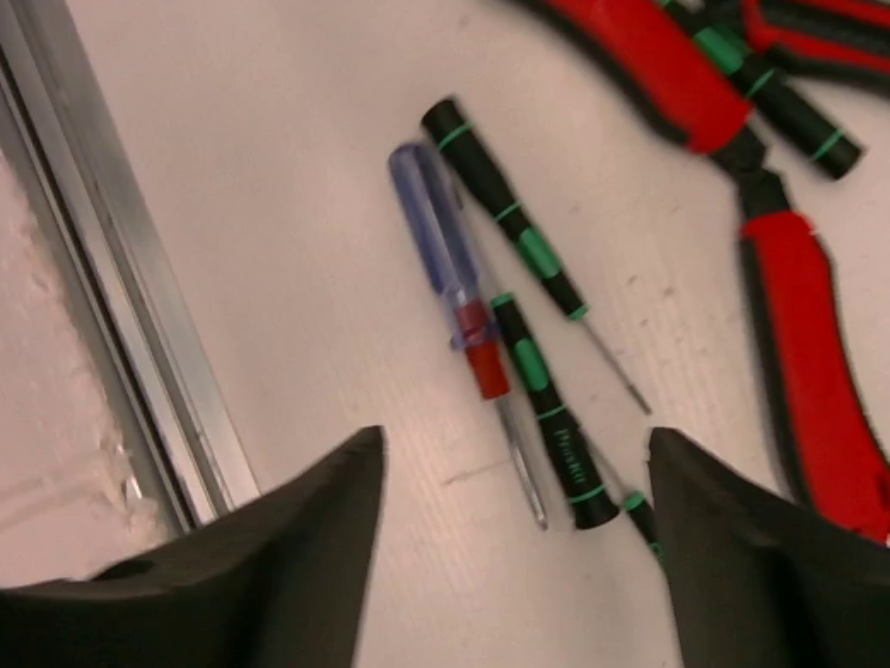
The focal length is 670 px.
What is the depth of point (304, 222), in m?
0.268
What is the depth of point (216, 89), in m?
0.264
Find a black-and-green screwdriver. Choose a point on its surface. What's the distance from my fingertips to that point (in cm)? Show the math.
Where the fingertips would meet: pixel (513, 443), depth ~ 14.9 cm
Black-and-green screwdriver: pixel (458, 144), depth ~ 25.1 cm
Forward = object depth - fingertip depth = 25.1 - 14.9 = 10.2 cm
Right of the fingertips ~ -2.2 cm
Down from the fingertips ~ -9.5 cm
Distance = sqrt(forward**2 + right**2 + down**2) = sqrt(10.2**2 + (-2.2)**2 + (-9.5)**2) = 14.1 cm
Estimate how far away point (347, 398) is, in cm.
27.2
